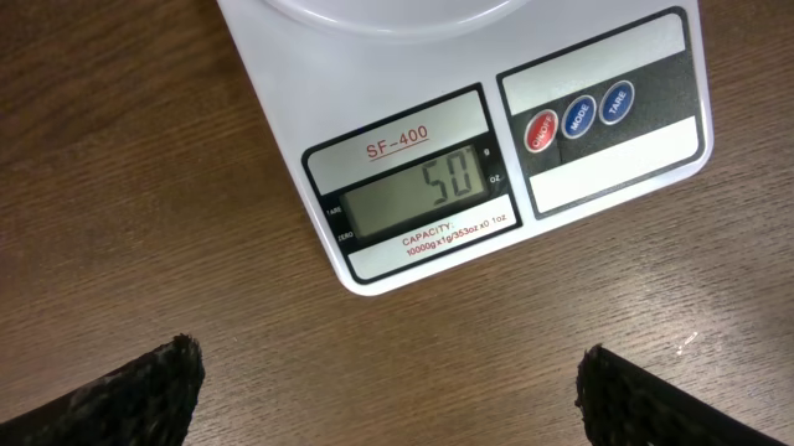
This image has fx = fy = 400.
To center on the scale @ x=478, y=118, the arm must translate right.
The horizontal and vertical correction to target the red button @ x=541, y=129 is 5.3 cm to the right and 3.9 cm up.
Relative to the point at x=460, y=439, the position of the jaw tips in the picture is higher.
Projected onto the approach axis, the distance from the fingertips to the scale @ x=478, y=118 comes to 7.6 cm.
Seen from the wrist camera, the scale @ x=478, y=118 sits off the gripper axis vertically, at 4.3 cm up.
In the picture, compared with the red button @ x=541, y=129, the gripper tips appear lower.
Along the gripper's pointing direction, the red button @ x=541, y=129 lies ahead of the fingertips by 7.7 cm.
